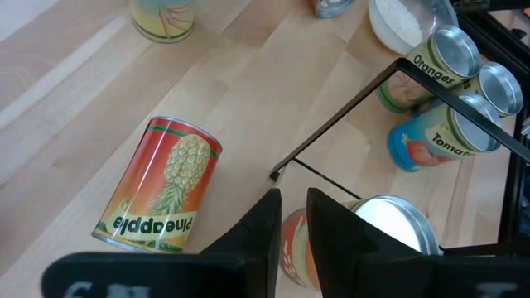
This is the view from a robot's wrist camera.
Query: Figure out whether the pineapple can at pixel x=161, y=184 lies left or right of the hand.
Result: left
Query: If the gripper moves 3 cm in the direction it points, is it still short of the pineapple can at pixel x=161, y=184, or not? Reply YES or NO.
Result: YES
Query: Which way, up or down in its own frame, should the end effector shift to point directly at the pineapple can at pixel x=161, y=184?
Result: down
